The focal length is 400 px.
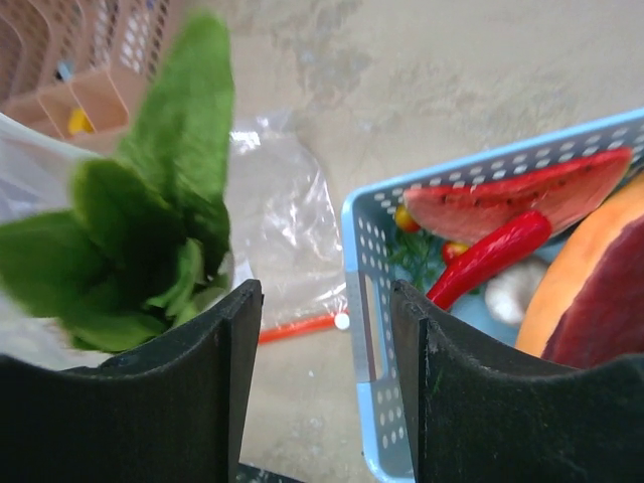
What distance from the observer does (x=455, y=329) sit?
3.76 inches

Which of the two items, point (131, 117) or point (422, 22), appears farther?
point (131, 117)

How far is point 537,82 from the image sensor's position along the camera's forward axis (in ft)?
1.143

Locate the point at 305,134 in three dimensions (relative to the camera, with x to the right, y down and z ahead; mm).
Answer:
(-27, -129, 453)

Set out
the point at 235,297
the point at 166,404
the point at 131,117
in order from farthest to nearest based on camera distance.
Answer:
the point at 131,117 → the point at 235,297 → the point at 166,404

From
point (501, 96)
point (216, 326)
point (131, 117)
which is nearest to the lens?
point (216, 326)

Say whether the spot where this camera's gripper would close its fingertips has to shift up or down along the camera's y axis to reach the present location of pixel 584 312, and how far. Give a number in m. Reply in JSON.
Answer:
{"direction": "down", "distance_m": 0.025}

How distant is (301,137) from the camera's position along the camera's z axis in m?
0.455

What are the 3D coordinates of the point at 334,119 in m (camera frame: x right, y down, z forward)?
(0.007, -0.142, 0.439)

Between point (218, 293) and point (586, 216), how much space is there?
0.884ft

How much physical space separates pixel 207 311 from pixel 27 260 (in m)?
0.072

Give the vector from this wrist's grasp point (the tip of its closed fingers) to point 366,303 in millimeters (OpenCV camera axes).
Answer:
(30, 27, 150)

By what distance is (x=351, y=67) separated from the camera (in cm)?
44.4

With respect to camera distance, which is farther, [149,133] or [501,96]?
[501,96]

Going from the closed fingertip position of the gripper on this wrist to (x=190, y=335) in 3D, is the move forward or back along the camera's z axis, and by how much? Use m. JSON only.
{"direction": "back", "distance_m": 0.058}

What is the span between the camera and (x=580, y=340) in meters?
0.235

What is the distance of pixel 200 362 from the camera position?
3.08 inches

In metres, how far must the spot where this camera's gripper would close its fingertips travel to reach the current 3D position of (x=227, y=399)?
0.063

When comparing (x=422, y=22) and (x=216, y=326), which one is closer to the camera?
(x=216, y=326)

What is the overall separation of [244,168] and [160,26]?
0.975ft

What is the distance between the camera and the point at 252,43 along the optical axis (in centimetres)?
52.8

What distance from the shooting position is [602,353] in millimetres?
223

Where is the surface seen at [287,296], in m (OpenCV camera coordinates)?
(-0.043, 0.052, 0.415)

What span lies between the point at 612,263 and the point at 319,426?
0.276m

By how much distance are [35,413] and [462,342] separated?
0.076 m

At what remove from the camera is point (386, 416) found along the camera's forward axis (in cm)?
28.5

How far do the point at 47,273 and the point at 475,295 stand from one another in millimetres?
293
